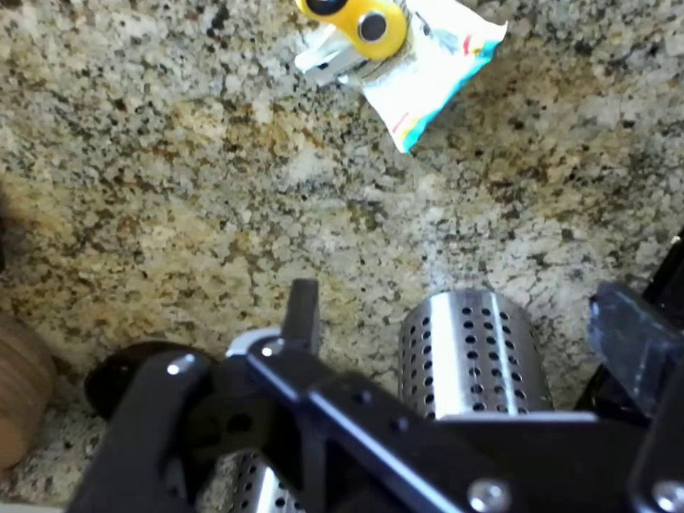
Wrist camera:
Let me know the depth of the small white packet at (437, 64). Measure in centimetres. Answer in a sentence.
The camera depth at the small white packet at (437, 64) is 29.8 cm.

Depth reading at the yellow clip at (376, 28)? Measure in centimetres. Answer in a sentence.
The z-distance from the camera to the yellow clip at (376, 28) is 30.2 cm.

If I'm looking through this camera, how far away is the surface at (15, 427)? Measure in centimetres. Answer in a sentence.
From the viewpoint of this photo, the surface at (15, 427) is 49.6 cm away.

